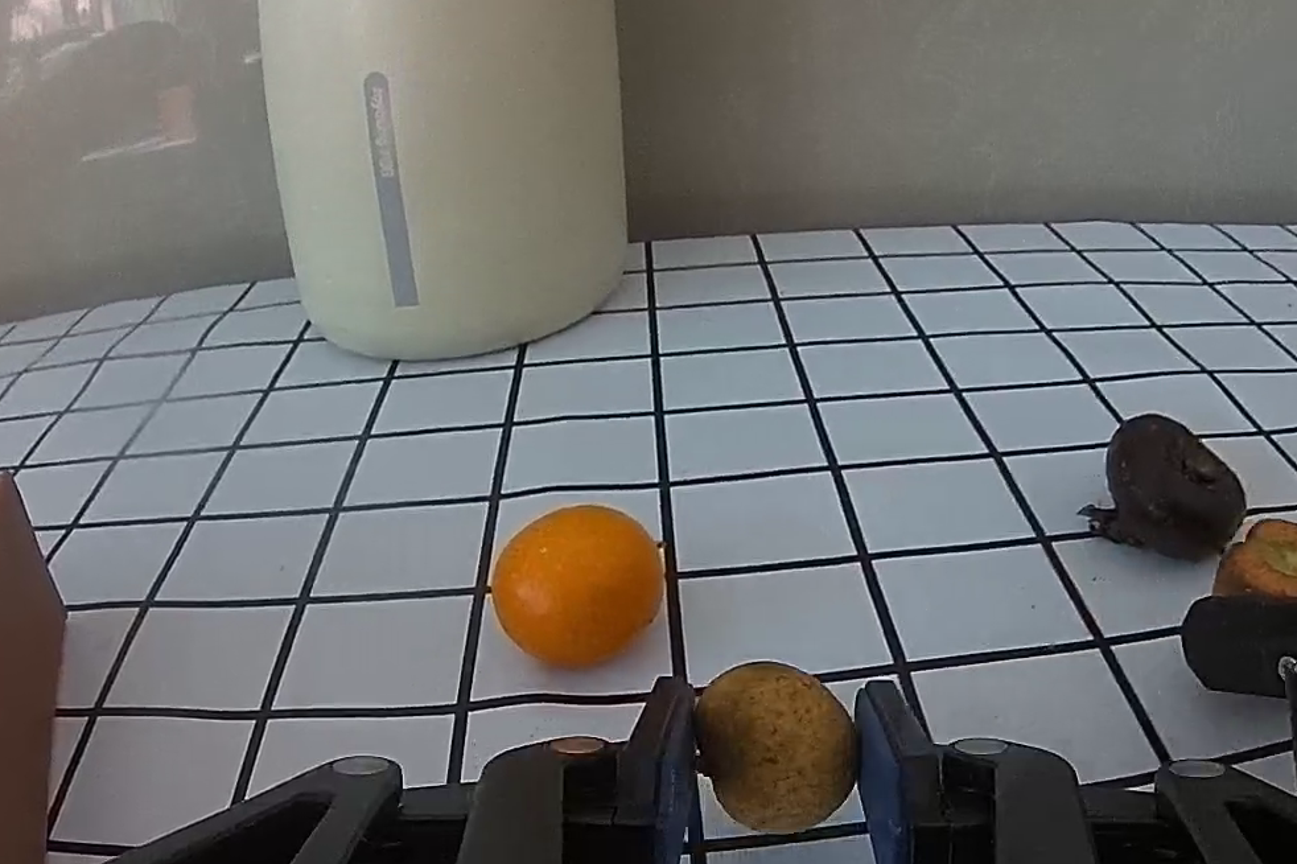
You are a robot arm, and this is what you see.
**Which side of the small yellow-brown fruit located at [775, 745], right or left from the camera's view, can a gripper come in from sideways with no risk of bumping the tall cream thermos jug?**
right

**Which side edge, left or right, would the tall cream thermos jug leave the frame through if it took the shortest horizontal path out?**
left

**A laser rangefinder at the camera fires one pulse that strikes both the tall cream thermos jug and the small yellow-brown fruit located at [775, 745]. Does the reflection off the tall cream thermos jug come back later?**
yes

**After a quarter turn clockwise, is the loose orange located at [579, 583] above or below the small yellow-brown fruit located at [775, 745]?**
above

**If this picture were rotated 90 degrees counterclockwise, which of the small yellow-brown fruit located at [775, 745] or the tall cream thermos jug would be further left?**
the tall cream thermos jug

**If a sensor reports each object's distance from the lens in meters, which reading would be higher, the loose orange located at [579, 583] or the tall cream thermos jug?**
the tall cream thermos jug

